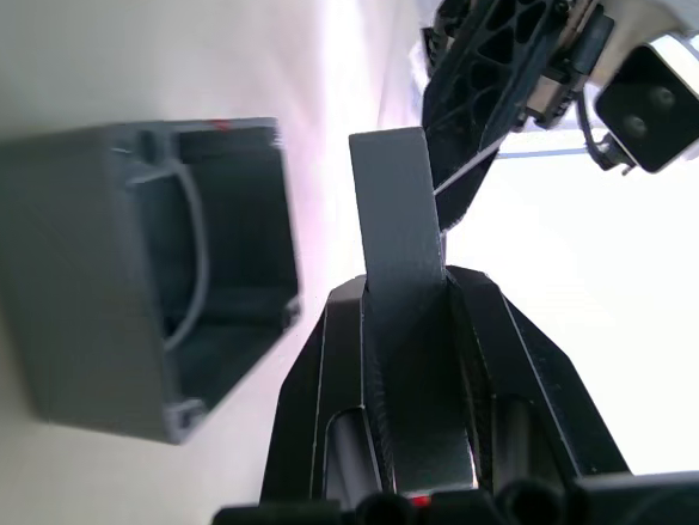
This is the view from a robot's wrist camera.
distance camera the point at (566, 425)
A. 5.9 cm B. 10.6 cm
A
What's the z-distance of the point at (20, 145) from the camera?
A. 9.5 cm B. 14.0 cm
A
Give an estimate of the distance between the point at (566, 425) and the point at (127, 245).
A. 8.6 cm B. 4.5 cm
A
What distance is the point at (620, 506) from the camera at?
A. 18.9 cm B. 4.7 cm C. 2.4 cm D. 9.4 cm
B
Work out how far the point at (378, 293) is from the point at (20, 145).
A. 33.1 cm B. 12.7 cm C. 20.5 cm D. 7.9 cm
D
Would you say the point at (240, 7) sits under 40 cm away from the camera?
A. No B. Yes
B
camera to the point at (378, 293) distance pls
A. 9.3 cm B. 3.4 cm C. 5.6 cm
A
What is the depth separation between the point at (127, 245) and the point at (443, 141), the farther of the two?
A. 6.9 cm B. 1.9 cm C. 13.1 cm D. 3.7 cm
D
